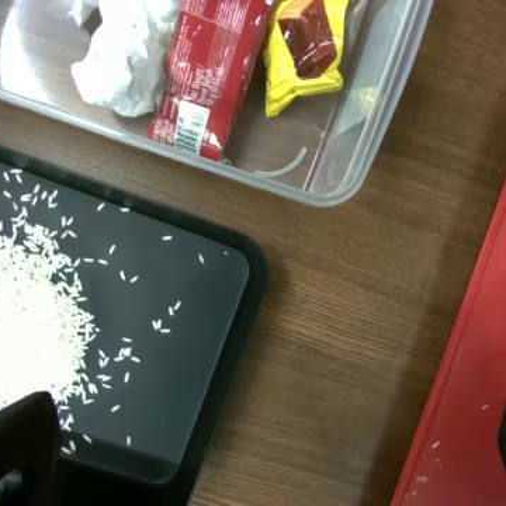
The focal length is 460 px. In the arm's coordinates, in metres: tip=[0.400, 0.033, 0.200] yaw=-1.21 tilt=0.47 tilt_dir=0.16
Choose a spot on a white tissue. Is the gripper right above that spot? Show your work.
White tissue: pixel (118, 75)
Spot straight below the gripper: (251, 305)
Offset right in the picture ≈ -0.073 m
Offset up in the picture ≈ 0.128 m
Picture right, in the arm's axes = (cos(yaw), sin(yaw)) = (cos(-1.21), sin(-1.21)) = (0.353, -0.936)
Picture up, in the arm's axes = (-sin(yaw), cos(yaw)) = (0.936, 0.353)
Move = offset right * picture right + offset up * picture up = -0.073 * (0.353, -0.936) + 0.128 * (0.936, 0.353) = (0.094, 0.114) m
New position = tip + move = (0.400, 0.033) + (0.094, 0.114) = (0.494, 0.147) m
Distance to move = sqrt(0.094^2 + 0.114^2) = 0.148 m
Lined up (within 0.02 m)? 0.148 >= 0.02, so no
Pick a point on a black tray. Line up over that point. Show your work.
Black tray: pixel (108, 475)
Spot straight below the gripper: (251, 305)
Offset right in the picture ≈ -0.090 m
Offset up in the picture ≈ -0.109 m
Picture right, in the arm's axes = (cos(yaw), sin(yaw)) = (cos(-1.21), sin(-1.21)) = (0.353, -0.936)
Picture up, in the arm's axes = (-sin(yaw), cos(yaw)) = (0.936, 0.353)
Move = offset right * picture right + offset up * picture up = -0.090 * (0.353, -0.936) + (-0.109) * (0.936, 0.353) = (-0.134, 0.046) m
New position = tip + move = (0.400, 0.033) + (-0.134, 0.046) = (0.266, 0.079) m
Distance to move = sqrt((-0.134)^2 + 0.046^2) = 0.142 m
Already lined up (within 0.02 m)? 0.142 >= 0.02, so no
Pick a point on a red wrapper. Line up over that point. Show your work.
Red wrapper: pixel (218, 40)
Spot straight below the gripper: (251, 305)
Offset right in the picture ≈ -0.021 m
Offset up in the picture ≈ 0.151 m
Picture right, in the arm's axes = (cos(yaw), sin(yaw)) = (cos(-1.21), sin(-1.21)) = (0.353, -0.936)
Picture up, in the arm's axes = (-sin(yaw), cos(yaw)) = (0.936, 0.353)
Move = offset right * picture right + offset up * picture up = -0.021 * (0.353, -0.936) + 0.151 * (0.936, 0.353) = (0.134, 0.073) m
New position = tip + move = (0.400, 0.033) + (0.134, 0.073) = (0.534, 0.106) m
Distance to move = sqrt(0.134^2 + 0.073^2) = 0.153 m
Already lined up (within 0.02 m)? 0.153 >= 0.02, so no
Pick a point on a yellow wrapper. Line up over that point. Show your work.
Yellow wrapper: pixel (305, 42)
Spot straight below the gripper: (251, 305)
Offset right in the picture ≈ 0.028 m
Offset up in the picture ≈ 0.155 m
Picture right, in the arm's axes = (cos(yaw), sin(yaw)) = (cos(-1.21), sin(-1.21)) = (0.353, -0.936)
Picture up, in the arm's axes = (-sin(yaw), cos(yaw)) = (0.936, 0.353)
Move = offset right * picture right + offset up * picture up = 0.028 * (0.353, -0.936) + 0.155 * (0.936, 0.353) = (0.155, 0.029) m
New position = tip + move = (0.400, 0.033) + (0.155, 0.029) = (0.555, 0.062) m
Distance to move = sqrt(0.155^2 + 0.029^2) = 0.158 m
Already lined up (within 0.02 m)? 0.158 >= 0.02, so no
